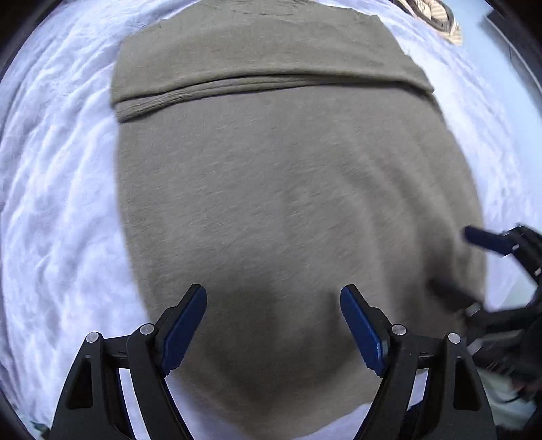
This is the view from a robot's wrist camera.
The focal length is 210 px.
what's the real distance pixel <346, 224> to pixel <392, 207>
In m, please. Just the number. 0.051
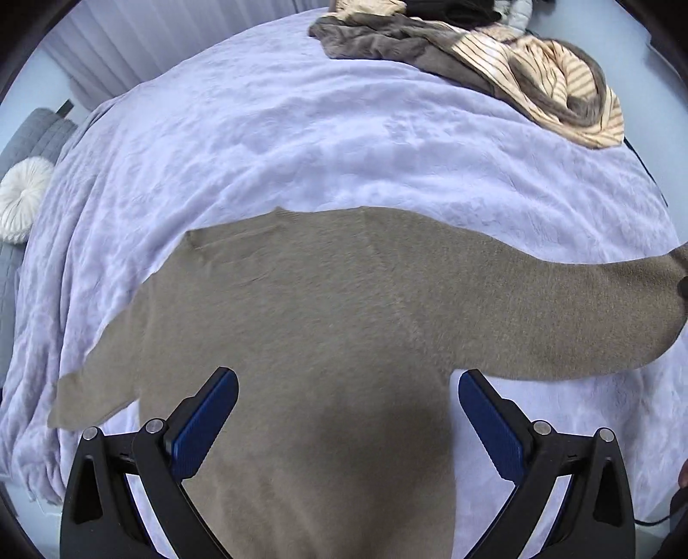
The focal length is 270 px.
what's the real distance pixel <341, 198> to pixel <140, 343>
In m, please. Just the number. 0.342
